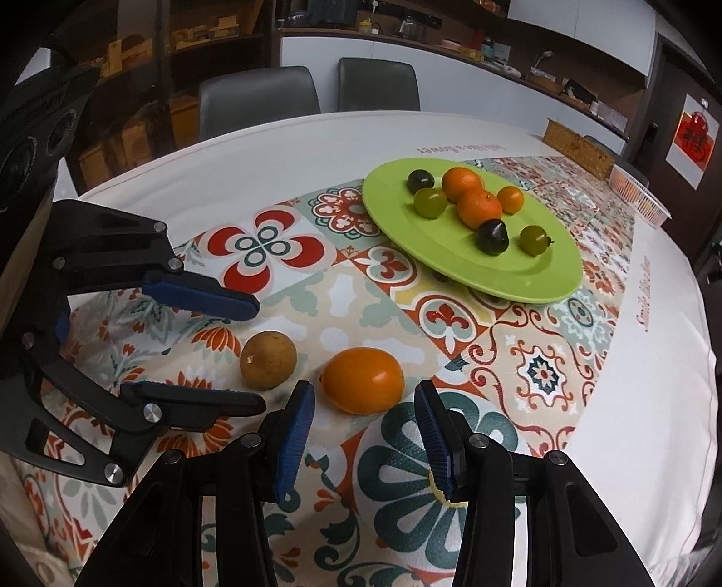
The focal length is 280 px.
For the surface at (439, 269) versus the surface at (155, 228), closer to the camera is the surface at (155, 228).
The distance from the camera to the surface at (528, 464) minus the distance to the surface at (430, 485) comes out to -3.9 centimeters.
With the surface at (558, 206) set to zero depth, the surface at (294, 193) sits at -7.3 centimeters.
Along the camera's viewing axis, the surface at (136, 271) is 9.9 centimeters out.
